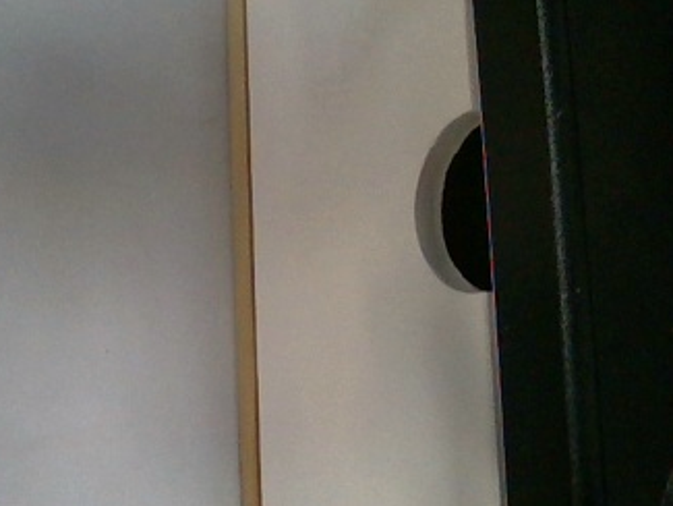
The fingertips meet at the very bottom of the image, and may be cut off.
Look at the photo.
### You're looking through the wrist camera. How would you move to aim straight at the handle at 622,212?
48 millimeters to the right and 21 millimeters up

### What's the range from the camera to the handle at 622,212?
121 millimeters

